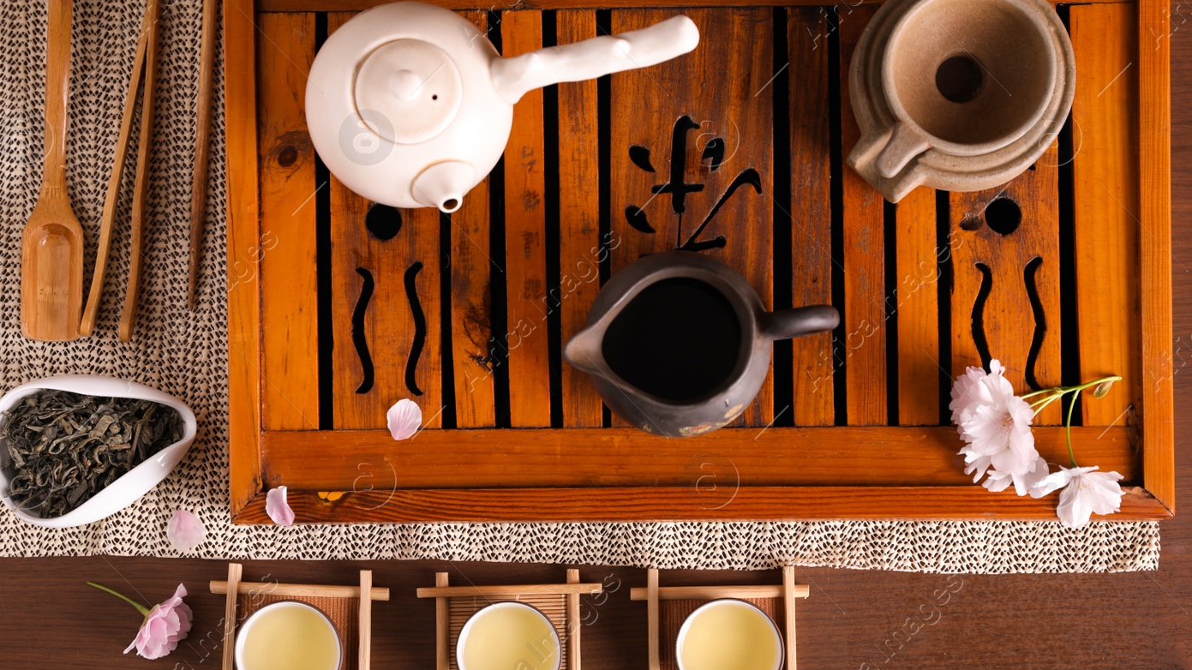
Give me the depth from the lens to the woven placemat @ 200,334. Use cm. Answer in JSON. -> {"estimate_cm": 48.8}
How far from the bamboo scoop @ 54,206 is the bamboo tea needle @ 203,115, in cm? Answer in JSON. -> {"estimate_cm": 8.7}
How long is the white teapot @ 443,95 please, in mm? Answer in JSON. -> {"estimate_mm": 148}
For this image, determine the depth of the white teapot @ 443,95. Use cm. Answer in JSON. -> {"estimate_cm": 35.4}
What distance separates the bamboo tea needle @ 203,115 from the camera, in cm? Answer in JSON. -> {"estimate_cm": 48.3}
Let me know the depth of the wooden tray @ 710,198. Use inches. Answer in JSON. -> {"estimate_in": 16.6}
